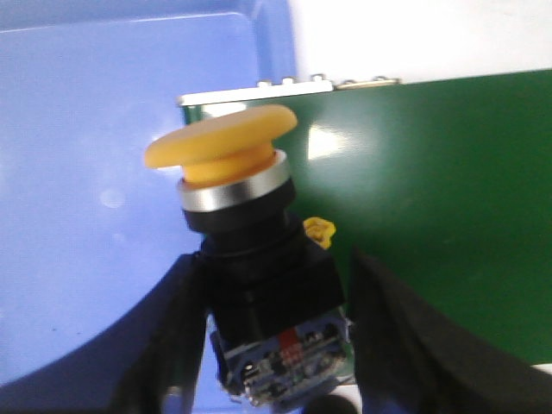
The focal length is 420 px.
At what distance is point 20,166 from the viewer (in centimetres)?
28.3

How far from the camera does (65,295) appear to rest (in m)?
0.295

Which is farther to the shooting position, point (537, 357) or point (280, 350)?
point (537, 357)

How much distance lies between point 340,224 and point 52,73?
0.206 meters

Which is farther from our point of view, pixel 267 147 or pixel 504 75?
pixel 504 75

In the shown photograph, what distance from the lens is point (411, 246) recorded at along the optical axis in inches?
8.33

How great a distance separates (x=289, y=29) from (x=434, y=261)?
0.488 ft

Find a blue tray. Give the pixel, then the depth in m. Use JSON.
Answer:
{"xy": [96, 172], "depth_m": 0.281}

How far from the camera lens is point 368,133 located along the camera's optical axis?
0.204 metres

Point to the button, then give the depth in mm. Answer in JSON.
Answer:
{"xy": [319, 231], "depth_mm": 152}

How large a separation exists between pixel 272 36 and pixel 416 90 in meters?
0.097

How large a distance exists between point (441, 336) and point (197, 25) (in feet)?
0.791

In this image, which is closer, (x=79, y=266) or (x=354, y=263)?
(x=354, y=263)

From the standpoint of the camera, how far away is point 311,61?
0.875 ft

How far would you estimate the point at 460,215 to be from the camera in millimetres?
208

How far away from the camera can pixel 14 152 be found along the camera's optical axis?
0.924ft

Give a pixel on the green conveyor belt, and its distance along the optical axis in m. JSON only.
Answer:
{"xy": [440, 198], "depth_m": 0.207}

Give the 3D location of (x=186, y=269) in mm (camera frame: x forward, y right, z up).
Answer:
(104, -22, -20)

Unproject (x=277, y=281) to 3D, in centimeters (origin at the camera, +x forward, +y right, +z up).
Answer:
(10.2, 0.0, -2.2)

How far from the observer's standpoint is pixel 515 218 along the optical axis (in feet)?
0.680
